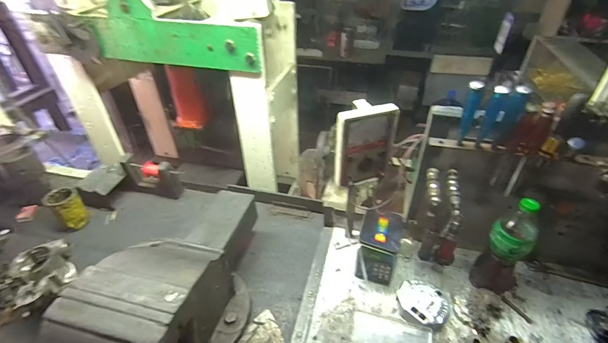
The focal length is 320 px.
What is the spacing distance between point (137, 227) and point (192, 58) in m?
0.556

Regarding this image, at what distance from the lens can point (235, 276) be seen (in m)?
0.811

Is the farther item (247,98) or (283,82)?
(283,82)

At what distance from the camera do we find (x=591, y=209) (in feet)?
2.174

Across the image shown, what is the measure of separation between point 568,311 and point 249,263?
2.546ft

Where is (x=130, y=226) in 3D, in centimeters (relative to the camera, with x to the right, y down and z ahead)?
(-55.3, 17.5, 103.5)

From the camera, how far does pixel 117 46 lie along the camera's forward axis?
0.971m

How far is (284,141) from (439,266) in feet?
2.765

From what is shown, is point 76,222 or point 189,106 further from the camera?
point 189,106

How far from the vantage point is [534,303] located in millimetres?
728

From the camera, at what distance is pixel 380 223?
0.770 metres

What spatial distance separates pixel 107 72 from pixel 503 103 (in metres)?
1.526

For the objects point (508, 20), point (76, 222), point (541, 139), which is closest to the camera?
point (541, 139)

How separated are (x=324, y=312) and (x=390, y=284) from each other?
0.178 metres

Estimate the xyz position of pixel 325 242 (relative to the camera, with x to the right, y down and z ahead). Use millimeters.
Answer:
(61, 199, 898)

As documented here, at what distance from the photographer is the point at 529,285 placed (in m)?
0.768

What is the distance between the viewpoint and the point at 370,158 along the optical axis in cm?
69.5

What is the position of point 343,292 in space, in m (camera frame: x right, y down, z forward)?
(0.095, 0.294, 0.770)

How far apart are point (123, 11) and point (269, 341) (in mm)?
935

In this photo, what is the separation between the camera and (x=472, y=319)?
681 mm

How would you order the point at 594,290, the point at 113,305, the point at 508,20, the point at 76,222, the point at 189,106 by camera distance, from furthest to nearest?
the point at 508,20
the point at 189,106
the point at 76,222
the point at 594,290
the point at 113,305

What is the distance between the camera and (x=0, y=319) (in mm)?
786
